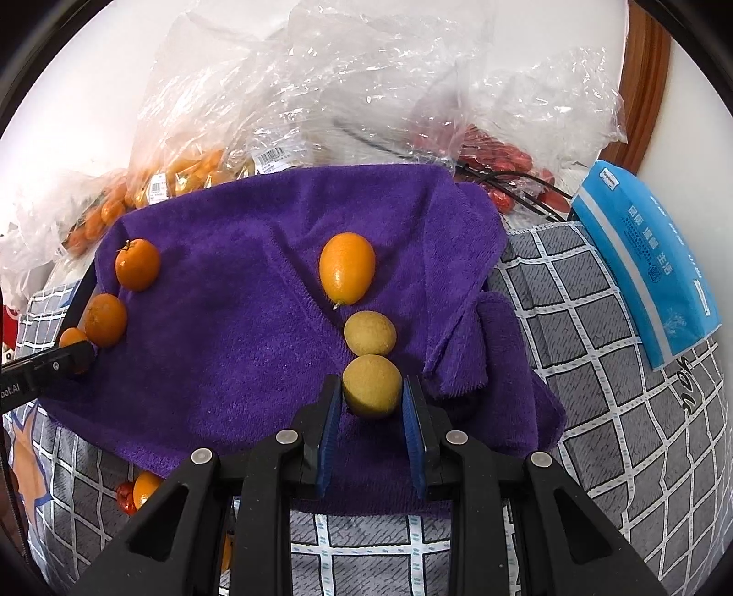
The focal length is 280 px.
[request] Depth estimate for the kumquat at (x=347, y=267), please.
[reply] Approx. 5.7 in
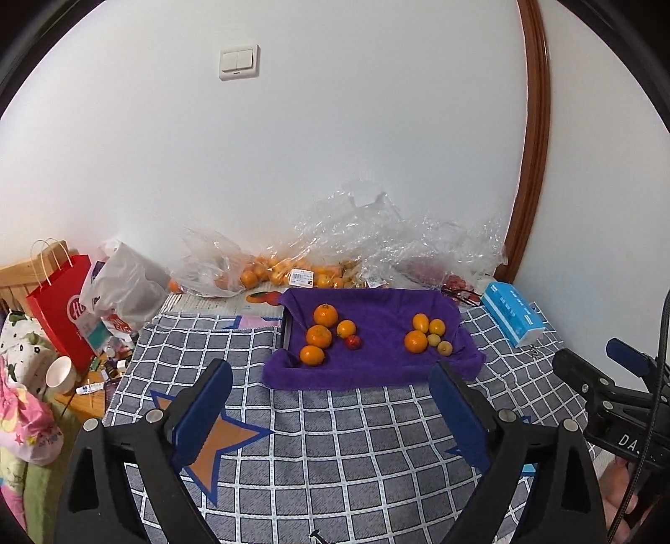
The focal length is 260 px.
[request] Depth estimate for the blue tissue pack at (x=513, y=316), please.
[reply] Approx. 16.9 in
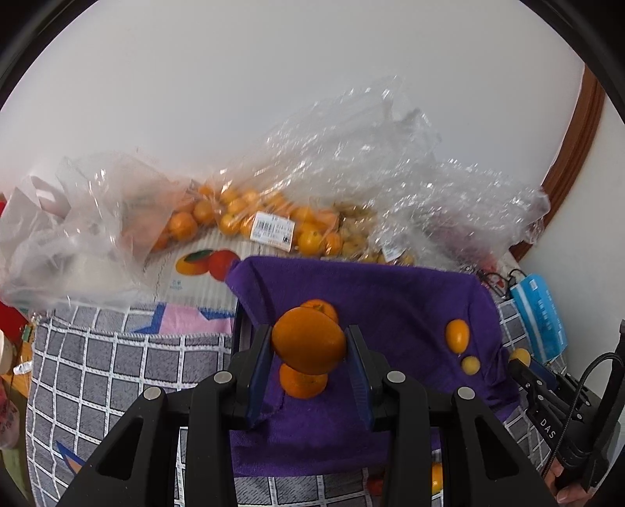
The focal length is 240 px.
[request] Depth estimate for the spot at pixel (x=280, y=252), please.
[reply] Approx. 11.8 in
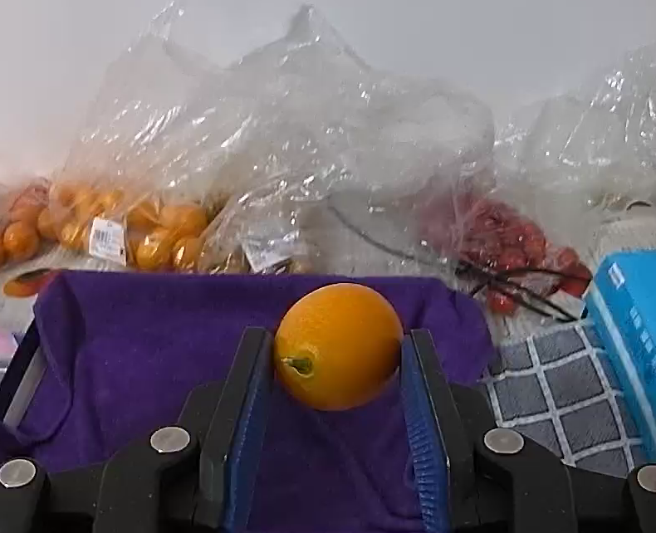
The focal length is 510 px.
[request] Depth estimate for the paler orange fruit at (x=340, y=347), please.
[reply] Approx. 4.5 in
